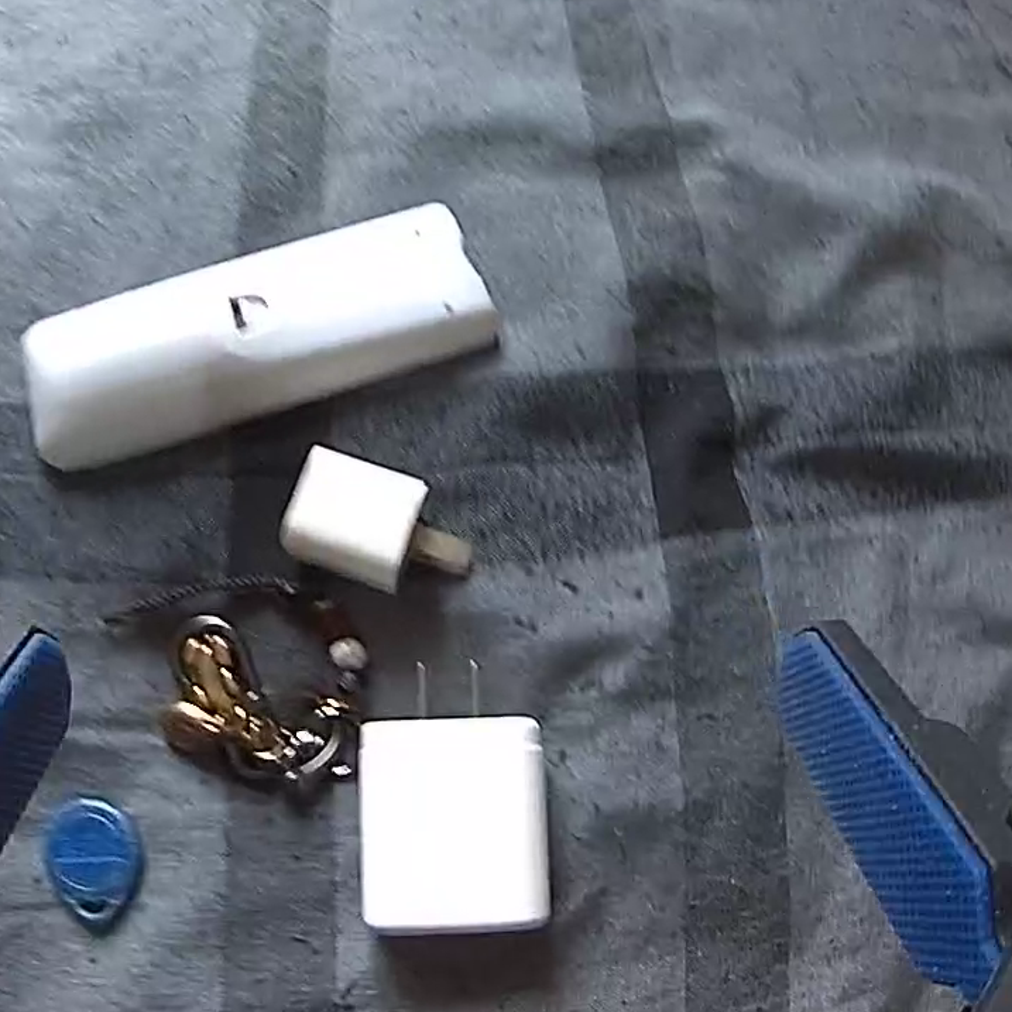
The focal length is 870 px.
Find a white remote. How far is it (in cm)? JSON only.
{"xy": [257, 354], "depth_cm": 22.9}
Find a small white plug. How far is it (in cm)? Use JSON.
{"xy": [356, 510], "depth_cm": 20.4}
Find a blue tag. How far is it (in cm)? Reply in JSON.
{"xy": [91, 856], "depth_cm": 18.0}
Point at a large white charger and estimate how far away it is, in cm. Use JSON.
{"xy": [455, 827], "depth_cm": 17.3}
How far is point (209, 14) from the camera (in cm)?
30.4
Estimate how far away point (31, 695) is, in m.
0.096
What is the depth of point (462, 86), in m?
0.287
